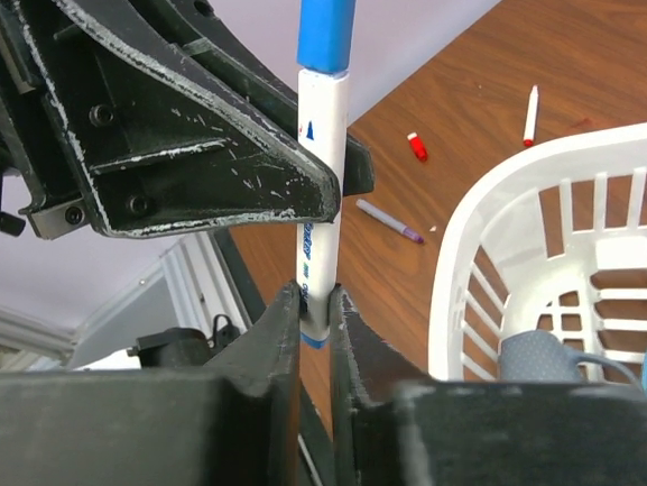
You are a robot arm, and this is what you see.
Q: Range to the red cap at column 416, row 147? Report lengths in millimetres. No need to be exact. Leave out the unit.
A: 542
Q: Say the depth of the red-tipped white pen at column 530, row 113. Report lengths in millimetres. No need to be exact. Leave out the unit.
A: 493
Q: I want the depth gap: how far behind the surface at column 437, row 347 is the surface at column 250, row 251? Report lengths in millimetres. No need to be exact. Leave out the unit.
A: 345
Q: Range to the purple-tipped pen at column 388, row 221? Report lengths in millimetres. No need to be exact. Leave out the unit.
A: 516
